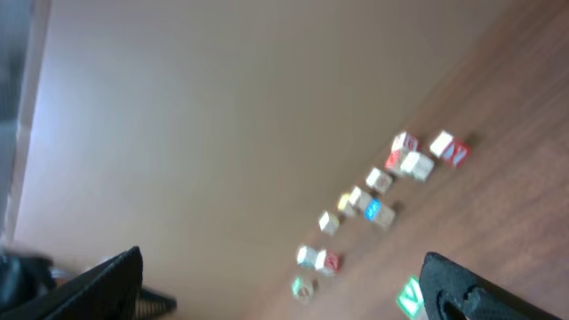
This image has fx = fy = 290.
Quick check: width of the pale wooden red-bordered cube near column 449, row 149? Answer in centimetres. No need to be exact. Digits only.
3
How far does the pale wooden red-bordered cube near column 449, row 149 lie from the point of view of this shot? Answer in centimetres. No need to be exact. Digits only.
37
